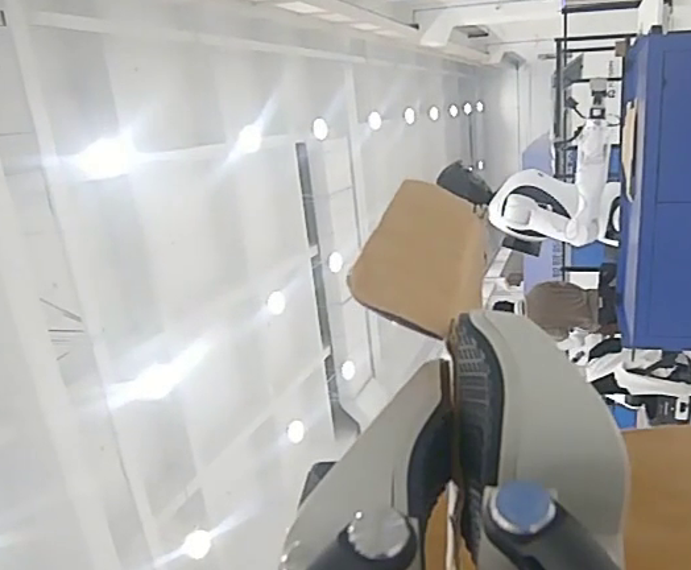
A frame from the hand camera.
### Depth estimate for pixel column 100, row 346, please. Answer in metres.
~4.45 m

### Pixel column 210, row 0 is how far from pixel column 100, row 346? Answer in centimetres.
~321 cm

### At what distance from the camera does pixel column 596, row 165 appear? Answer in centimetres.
~227 cm

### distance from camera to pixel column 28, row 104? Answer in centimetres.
~434 cm

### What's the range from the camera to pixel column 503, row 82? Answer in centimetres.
~808 cm

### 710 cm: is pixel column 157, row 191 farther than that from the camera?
no

